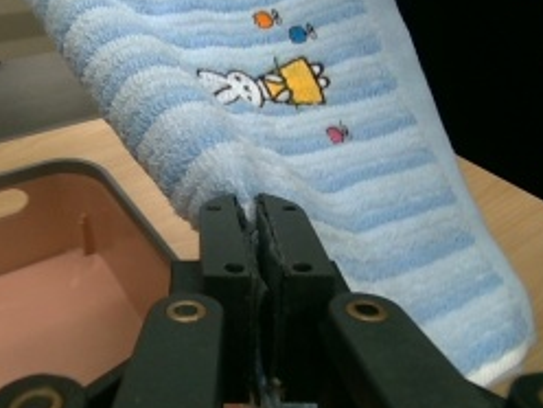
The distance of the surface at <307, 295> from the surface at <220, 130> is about 68 mm.
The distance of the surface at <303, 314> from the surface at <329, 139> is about 116 mm.
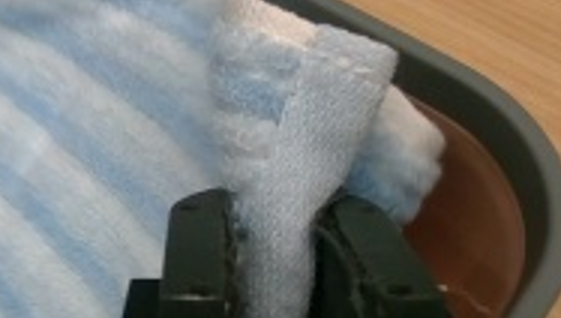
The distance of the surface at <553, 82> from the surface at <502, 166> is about 154 mm.
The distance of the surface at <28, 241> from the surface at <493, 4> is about 229 mm.
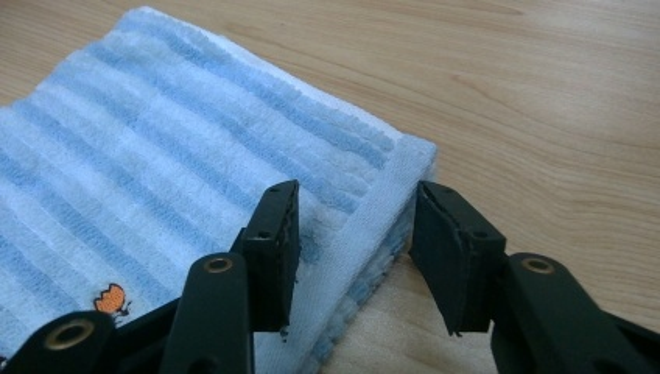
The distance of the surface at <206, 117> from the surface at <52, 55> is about 109 mm.
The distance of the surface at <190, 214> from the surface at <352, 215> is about 52 mm.
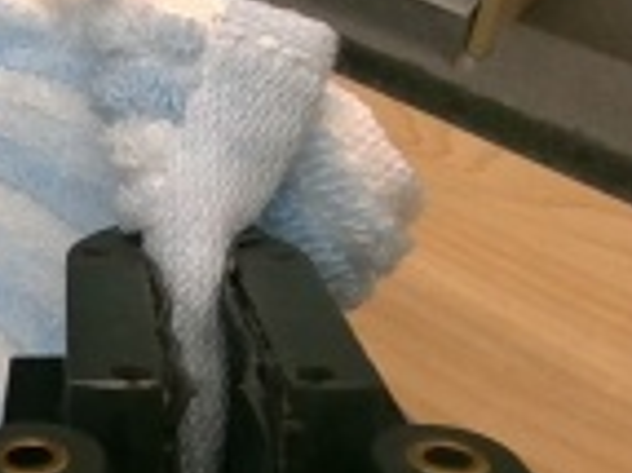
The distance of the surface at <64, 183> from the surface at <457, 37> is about 1338 mm.
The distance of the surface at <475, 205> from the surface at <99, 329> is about 292 mm.
